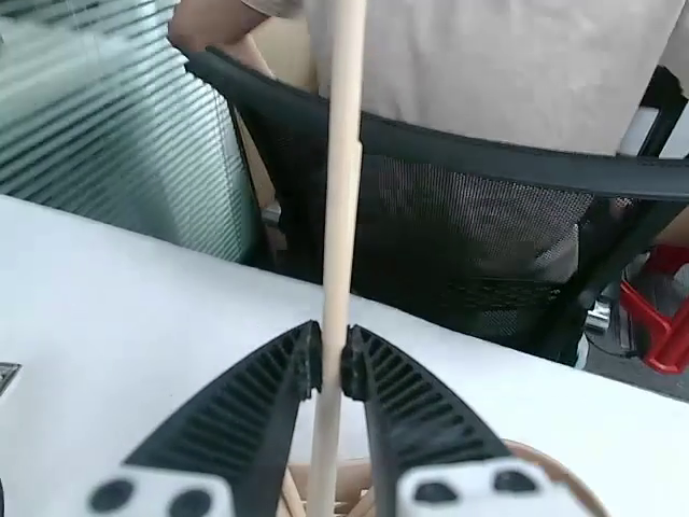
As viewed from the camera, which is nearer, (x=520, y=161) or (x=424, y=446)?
(x=424, y=446)

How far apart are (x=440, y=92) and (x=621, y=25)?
0.143 metres

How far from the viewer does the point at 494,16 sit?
381 millimetres

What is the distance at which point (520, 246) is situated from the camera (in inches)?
19.76

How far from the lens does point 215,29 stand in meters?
0.510

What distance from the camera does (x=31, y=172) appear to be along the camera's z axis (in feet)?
2.676

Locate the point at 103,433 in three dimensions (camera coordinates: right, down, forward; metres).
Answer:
(-0.195, 0.134, 0.375)

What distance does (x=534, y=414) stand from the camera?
0.395m

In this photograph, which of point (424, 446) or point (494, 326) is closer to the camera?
point (424, 446)

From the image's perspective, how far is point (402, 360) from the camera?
0.115 m

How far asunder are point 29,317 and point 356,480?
1.239ft

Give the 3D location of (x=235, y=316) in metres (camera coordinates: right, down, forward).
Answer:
(-0.115, 0.054, 0.458)

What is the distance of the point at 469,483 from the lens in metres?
0.076

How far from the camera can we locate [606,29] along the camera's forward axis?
0.374 metres

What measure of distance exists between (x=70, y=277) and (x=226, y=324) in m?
0.181

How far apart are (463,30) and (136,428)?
40.5 centimetres

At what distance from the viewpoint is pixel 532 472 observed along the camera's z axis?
0.078 m

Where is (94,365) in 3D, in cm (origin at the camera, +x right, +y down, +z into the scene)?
(-22.6, 9.2, 42.0)

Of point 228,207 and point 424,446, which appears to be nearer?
point 424,446

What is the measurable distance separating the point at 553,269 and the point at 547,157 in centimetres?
21.0

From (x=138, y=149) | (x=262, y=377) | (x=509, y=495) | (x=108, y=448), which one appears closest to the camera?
(x=509, y=495)

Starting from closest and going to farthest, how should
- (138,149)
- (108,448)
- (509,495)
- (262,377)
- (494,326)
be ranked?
1. (509,495)
2. (262,377)
3. (108,448)
4. (494,326)
5. (138,149)

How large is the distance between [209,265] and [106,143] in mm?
593
